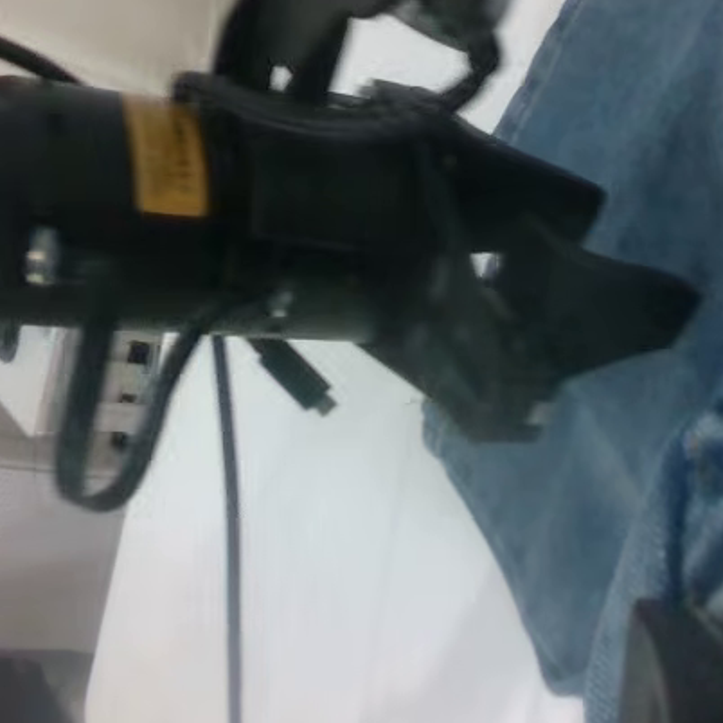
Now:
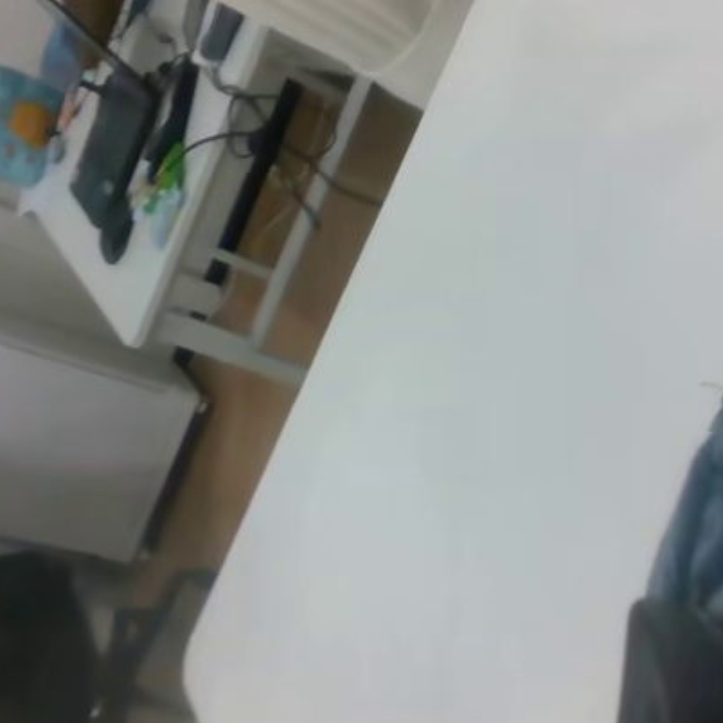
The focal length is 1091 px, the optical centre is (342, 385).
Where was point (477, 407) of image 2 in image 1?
[268, 424]
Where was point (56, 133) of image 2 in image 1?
out of view
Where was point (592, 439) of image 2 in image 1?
[345, 432]
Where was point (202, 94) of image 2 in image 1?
hidden
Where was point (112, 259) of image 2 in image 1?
[16, 355]
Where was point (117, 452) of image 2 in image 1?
[74, 543]
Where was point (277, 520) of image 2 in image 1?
[141, 565]
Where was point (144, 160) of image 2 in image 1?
hidden
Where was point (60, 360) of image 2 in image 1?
[1, 463]
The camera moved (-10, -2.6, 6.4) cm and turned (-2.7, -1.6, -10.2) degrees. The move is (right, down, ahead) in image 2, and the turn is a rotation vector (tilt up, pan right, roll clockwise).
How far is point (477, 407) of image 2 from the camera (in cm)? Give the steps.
In image 1: (268, 424)
Lens distortion: small
Corrected for the turn = (268, 424) rotated by (2.7, 1.6, 10.2) degrees = (297, 362)
Shift in x = 297 − 477 = -180 px
Pixels from centre = 297 − 342 = -45 px
Depth = (focal length × move right − pixels from centre × move ahead) / shift = (1091 × (-10) − (-45) × 6.4) / (-180) = (-10910 − (-288)) / (-180) = -10622 / (-180) = 59.0 cm
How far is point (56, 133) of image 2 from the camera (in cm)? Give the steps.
In image 1: out of view, so can't triangulate
Depth by eye ≈ 278.3 cm
